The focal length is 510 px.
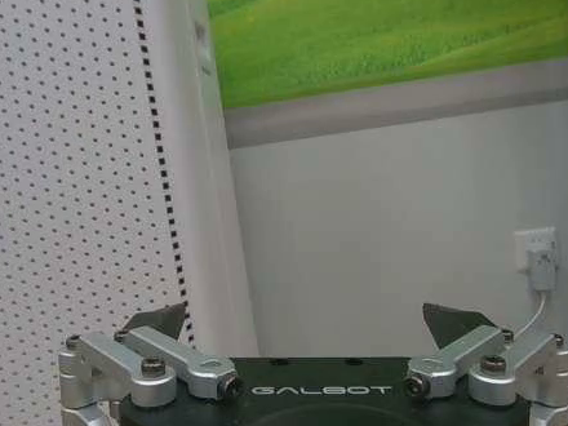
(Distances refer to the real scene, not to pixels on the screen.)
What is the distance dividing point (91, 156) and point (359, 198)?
2.126 feet

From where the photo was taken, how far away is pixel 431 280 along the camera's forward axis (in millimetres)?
1110

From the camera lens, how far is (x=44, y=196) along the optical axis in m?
0.587

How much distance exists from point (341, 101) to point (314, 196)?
21.2cm

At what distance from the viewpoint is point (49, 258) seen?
1.960ft

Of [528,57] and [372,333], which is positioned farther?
[372,333]

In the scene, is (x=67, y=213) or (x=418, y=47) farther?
(x=418, y=47)

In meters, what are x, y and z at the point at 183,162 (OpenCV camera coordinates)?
(-0.117, -0.059, 0.591)

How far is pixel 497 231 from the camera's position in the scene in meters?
1.079

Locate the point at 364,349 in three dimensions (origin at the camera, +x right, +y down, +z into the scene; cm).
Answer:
(18.2, 30.7, 115.1)

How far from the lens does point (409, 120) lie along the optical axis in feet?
3.476

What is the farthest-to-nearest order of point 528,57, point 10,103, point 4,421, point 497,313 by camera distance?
1. point 497,313
2. point 528,57
3. point 4,421
4. point 10,103

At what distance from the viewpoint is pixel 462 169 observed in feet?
3.497

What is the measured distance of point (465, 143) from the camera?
1.056 m

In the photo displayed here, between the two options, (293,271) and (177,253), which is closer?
(177,253)

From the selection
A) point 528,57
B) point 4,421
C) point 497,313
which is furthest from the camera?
point 497,313

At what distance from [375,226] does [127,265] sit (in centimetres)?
63.9

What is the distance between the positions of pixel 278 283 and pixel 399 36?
0.589 meters

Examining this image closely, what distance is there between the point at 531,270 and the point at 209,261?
747mm

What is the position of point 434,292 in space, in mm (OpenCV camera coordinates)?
(328, 174, 1112)

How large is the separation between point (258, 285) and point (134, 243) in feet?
1.922

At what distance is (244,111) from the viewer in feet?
3.576

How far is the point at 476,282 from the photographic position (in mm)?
1101
